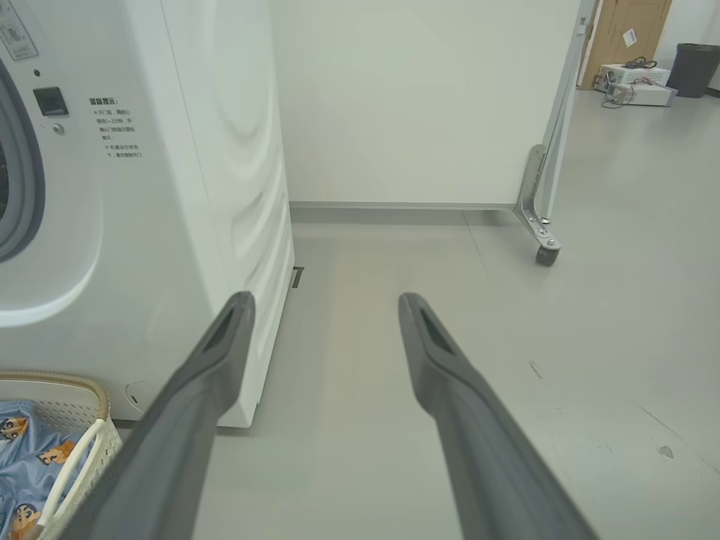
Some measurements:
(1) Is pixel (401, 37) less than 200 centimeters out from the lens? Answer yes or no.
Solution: Yes.
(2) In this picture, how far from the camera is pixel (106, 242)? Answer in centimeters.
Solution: 31.5 centimeters.
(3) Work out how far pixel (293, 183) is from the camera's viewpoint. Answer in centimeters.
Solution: 95.5 centimeters.
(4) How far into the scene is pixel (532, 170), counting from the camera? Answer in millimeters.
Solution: 957 millimeters.
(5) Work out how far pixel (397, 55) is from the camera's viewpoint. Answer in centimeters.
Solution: 82.0 centimeters.
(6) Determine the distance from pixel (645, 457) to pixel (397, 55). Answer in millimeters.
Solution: 829 millimeters.
